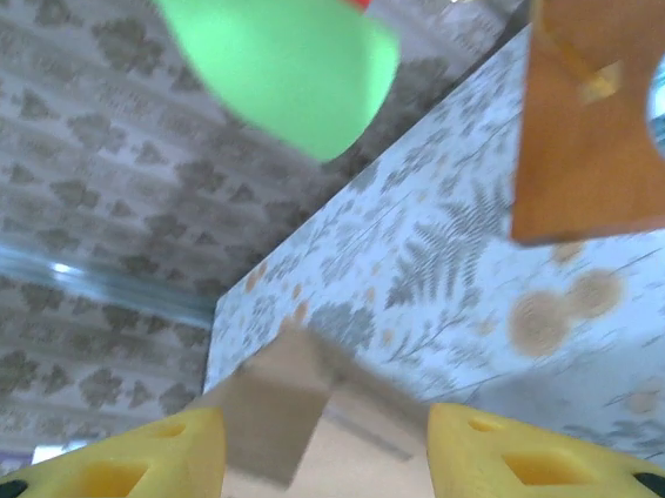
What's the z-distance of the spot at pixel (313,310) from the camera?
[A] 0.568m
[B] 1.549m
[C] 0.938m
A
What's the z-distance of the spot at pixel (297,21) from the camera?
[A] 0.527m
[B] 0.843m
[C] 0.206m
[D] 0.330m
C
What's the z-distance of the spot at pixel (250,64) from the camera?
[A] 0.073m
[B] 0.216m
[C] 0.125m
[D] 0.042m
B
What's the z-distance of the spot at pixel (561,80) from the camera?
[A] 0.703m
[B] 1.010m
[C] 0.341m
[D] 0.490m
C
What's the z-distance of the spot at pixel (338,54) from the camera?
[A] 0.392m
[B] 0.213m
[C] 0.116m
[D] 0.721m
B
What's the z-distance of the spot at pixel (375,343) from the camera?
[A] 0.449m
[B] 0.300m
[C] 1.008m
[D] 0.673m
A
